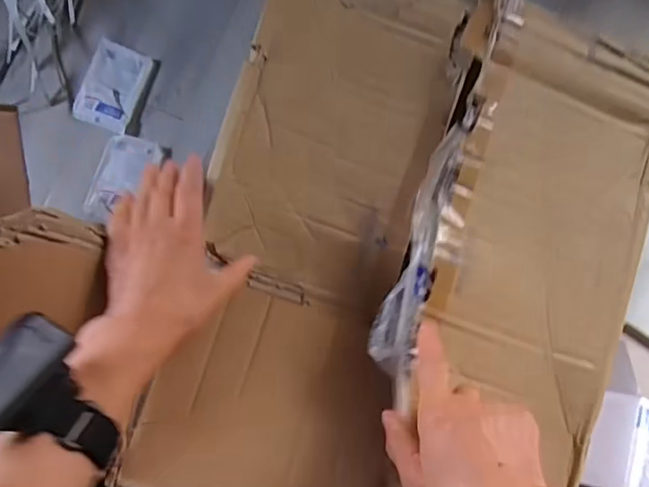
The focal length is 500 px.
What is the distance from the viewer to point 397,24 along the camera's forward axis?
0.511 metres

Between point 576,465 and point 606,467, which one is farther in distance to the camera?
point 606,467

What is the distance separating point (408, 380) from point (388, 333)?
0.045m

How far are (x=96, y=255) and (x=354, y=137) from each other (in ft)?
0.870

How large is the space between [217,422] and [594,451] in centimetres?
65.1

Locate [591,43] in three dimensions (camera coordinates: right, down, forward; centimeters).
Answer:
(25.2, -18.6, 49.5)

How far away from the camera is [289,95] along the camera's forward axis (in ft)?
1.639

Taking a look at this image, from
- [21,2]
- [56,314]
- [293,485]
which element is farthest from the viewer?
[21,2]

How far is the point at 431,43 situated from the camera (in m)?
0.510

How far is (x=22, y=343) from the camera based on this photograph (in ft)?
0.893

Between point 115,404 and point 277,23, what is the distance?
0.371m

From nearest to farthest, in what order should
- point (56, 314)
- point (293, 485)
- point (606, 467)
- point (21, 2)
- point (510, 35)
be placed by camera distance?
point (56, 314) → point (293, 485) → point (510, 35) → point (606, 467) → point (21, 2)

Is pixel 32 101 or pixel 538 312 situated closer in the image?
pixel 538 312

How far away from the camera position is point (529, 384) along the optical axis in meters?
0.459

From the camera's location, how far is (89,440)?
281 mm

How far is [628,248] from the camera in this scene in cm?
47.8

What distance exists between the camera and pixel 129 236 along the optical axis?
0.390 m

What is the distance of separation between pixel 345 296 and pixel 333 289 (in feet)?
0.044

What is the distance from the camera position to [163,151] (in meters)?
1.135

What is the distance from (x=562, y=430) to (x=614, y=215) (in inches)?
8.26

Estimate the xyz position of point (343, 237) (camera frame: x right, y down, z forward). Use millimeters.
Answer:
(19, -4, 503)

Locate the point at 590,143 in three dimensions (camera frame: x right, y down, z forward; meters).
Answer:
(0.257, -0.094, 0.495)

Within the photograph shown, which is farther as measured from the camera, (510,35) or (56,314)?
(510,35)
